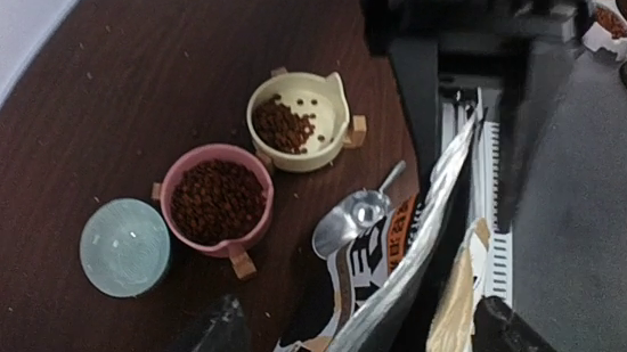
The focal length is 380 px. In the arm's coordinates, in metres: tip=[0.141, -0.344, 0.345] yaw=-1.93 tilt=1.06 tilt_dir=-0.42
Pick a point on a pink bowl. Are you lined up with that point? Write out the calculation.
Pink bowl: pixel (230, 247)
Spot straight below the gripper: (329, 344)
Gap right in the image: about -0.098 m
Gap up in the image: about 0.094 m
Image right, in the arm's axes = (cos(yaw), sin(yaw)) = (cos(-1.93), sin(-1.93)) = (-0.352, -0.936)
Image up, in the arm's axes = (-sin(yaw), cos(yaw)) = (0.936, -0.352)
Move = gap right * image right + gap up * image up = -0.098 * (-0.352, -0.936) + 0.094 * (0.936, -0.352) = (0.122, 0.059) m
New position = tip + move = (0.141, -0.344) + (0.122, 0.059) = (0.263, -0.285) m
Distance to move = sqrt(0.122^2 + 0.059^2) = 0.136 m
Lined up (within 0.02 m)? 0.136 >= 0.02, so no
